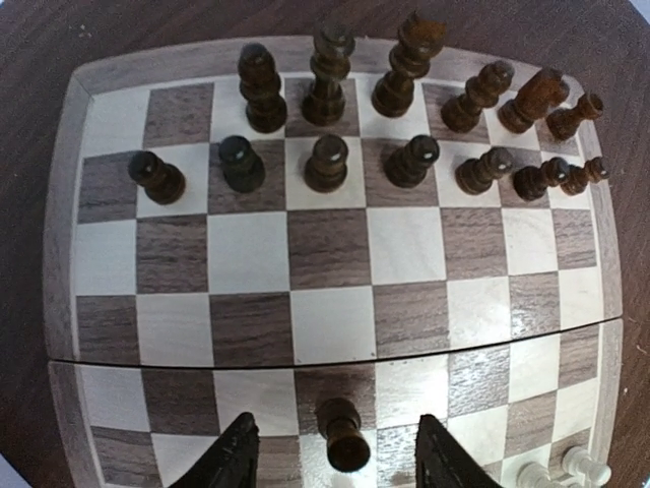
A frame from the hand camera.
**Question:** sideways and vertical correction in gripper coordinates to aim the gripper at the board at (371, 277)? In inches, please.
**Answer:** right: 0.5, up: 1.0

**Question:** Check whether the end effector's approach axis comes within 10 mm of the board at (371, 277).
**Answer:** No

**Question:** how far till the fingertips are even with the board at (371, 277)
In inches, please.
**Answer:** 2.0

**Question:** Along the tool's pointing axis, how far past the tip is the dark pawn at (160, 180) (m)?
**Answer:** 0.043

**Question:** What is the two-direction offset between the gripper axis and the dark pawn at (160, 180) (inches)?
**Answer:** left: 2.4, up: 2.6

